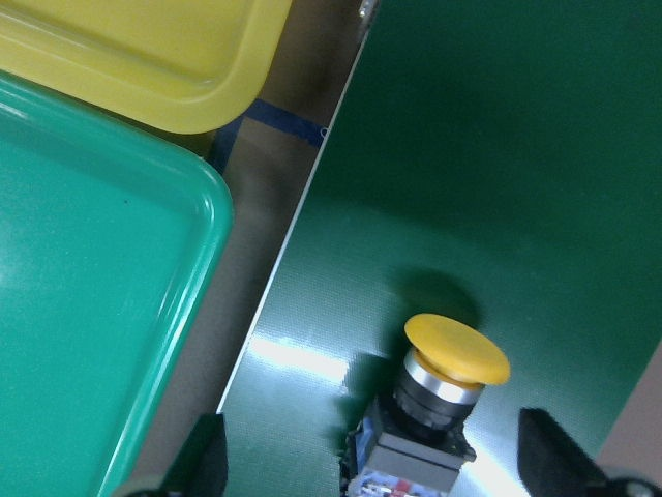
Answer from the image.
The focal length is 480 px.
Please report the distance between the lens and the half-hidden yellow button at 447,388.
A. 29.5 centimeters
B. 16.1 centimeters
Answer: B
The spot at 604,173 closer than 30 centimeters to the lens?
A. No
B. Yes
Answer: B
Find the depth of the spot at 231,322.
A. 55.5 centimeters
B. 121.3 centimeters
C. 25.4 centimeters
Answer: C
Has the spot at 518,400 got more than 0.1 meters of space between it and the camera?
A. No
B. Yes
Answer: B
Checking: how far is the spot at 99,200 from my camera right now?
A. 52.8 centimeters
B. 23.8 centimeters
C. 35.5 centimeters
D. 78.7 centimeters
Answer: B
